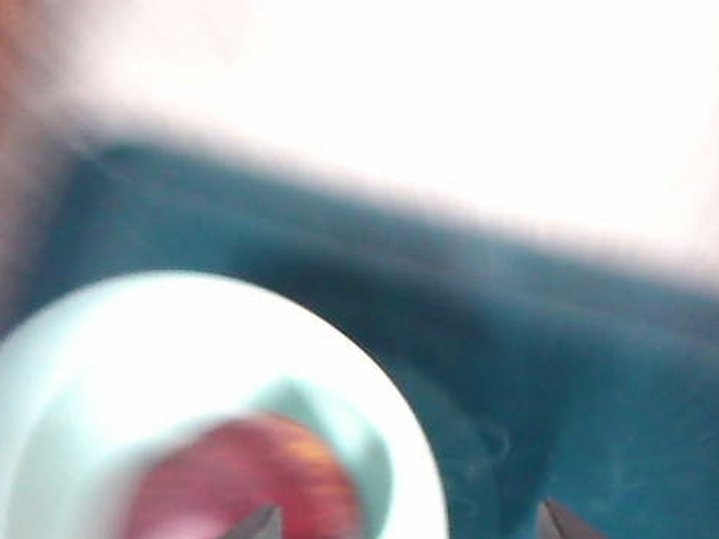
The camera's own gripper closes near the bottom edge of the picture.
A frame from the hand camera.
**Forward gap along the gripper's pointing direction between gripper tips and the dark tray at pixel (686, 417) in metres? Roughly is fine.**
It's 0.08 meters.

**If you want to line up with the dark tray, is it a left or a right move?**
Right, judging by the image.

